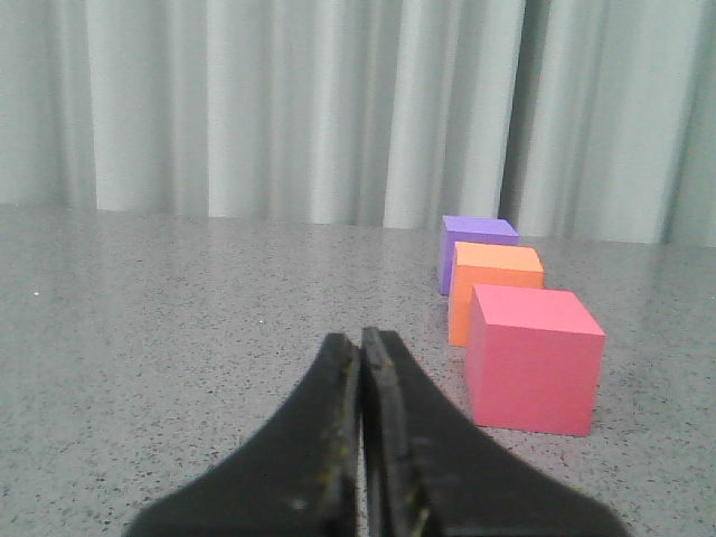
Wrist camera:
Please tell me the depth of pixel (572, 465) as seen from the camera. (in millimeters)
272 millimeters
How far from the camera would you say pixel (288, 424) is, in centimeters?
8.1 centimeters
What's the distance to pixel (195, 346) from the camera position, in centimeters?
37.0 centimeters
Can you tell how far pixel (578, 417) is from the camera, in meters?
0.293 meters
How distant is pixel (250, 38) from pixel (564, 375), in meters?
0.554 meters
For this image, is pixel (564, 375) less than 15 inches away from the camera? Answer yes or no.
yes
